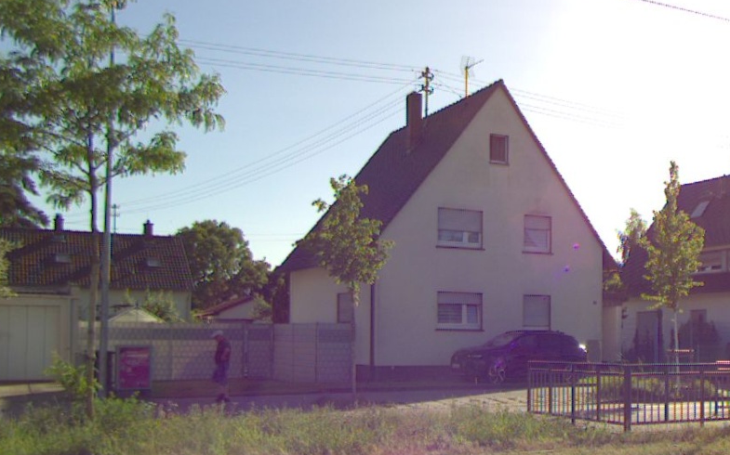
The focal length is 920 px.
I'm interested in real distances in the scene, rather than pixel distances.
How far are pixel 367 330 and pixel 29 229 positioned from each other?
37.6m

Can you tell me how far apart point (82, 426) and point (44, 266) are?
163ft

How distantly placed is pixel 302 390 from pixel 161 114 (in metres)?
11.2

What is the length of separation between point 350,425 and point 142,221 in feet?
177

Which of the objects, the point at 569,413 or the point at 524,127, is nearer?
the point at 569,413

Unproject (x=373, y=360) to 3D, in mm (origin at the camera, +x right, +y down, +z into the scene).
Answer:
(308, 4081, 29440)

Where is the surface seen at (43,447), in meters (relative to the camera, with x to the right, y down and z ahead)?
(-3.40, 2.30, 10.48)

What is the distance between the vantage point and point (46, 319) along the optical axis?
3068 centimetres

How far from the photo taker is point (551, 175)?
106 ft

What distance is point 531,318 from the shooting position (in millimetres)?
31589

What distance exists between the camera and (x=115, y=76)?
12.1m

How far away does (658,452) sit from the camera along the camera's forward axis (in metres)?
9.95

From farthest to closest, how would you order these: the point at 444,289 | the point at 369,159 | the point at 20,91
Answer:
1. the point at 369,159
2. the point at 444,289
3. the point at 20,91

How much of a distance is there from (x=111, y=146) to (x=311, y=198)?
811 centimetres

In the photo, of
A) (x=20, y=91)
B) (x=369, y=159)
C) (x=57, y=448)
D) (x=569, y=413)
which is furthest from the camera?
(x=369, y=159)

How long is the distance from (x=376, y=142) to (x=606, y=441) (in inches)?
1188

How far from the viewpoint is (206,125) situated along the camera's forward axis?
1346cm

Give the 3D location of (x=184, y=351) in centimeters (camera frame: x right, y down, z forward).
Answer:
(-632, 434, 3432)

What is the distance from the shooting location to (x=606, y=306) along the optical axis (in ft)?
121

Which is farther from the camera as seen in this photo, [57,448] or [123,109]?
[123,109]

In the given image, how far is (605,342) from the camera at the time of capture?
1442 inches

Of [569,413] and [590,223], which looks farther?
[590,223]

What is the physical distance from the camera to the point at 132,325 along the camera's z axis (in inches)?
1331
